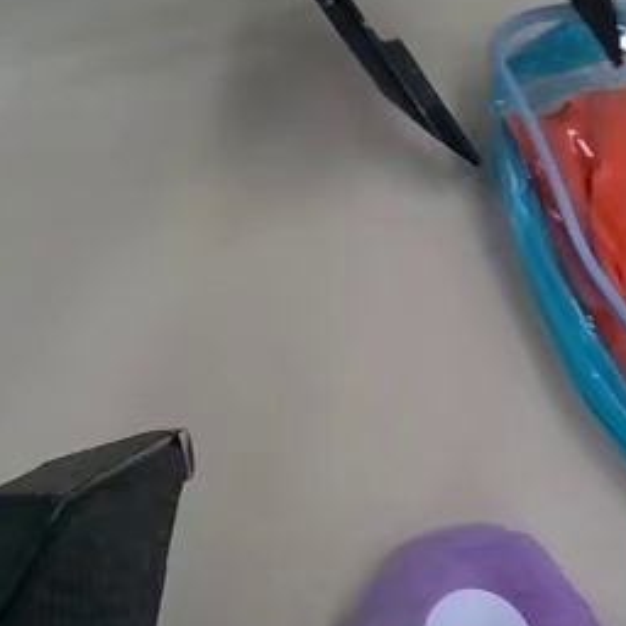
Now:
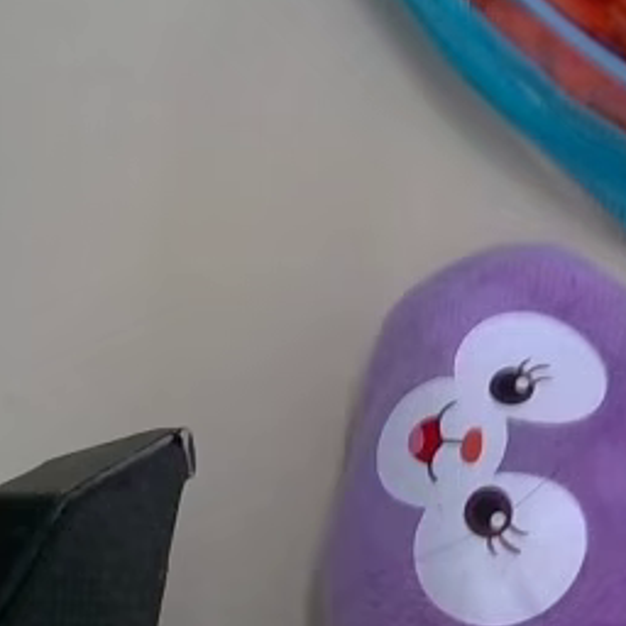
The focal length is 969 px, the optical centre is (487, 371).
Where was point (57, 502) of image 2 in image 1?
on the gripper
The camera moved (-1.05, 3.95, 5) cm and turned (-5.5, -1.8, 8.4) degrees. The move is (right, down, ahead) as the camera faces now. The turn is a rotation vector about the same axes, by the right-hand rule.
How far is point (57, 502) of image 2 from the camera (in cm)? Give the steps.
Same point in image 1: it moves with the camera, so can't triangulate
Depth by eye ~ 7.5 cm
